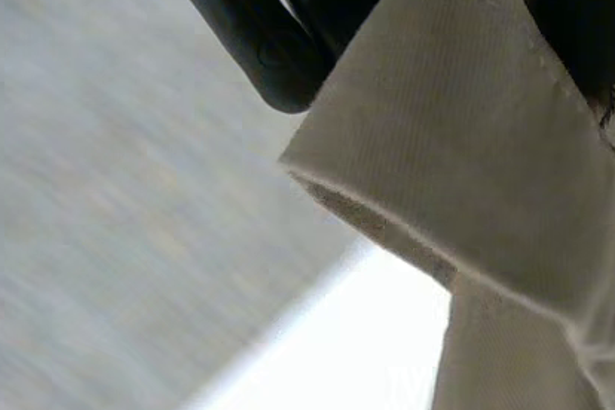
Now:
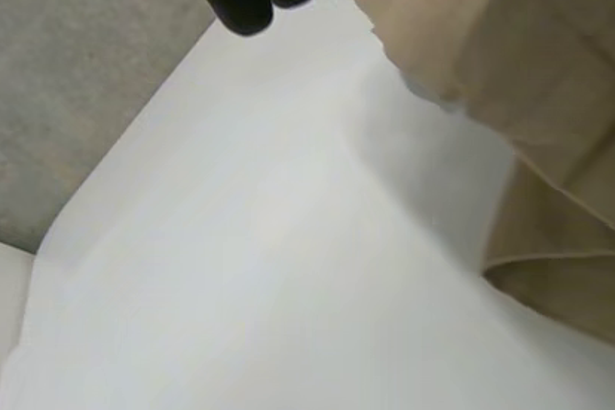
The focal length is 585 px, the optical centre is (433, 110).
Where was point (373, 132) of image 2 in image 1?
out of view
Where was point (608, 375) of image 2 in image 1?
out of view
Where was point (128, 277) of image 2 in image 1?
out of view
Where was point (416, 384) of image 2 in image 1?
out of view
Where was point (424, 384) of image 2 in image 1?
out of view
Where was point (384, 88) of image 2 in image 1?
out of view
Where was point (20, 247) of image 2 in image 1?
out of view
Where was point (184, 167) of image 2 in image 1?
out of view
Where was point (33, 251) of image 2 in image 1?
out of view
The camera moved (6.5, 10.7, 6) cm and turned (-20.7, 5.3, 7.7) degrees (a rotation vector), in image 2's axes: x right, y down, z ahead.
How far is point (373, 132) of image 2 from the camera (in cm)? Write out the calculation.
In image 1: out of view, so can't triangulate
Depth by eye ≈ 27.5 cm
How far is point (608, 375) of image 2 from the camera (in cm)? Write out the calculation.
In image 1: out of view, so can't triangulate
Depth by eye ≈ 14.4 cm
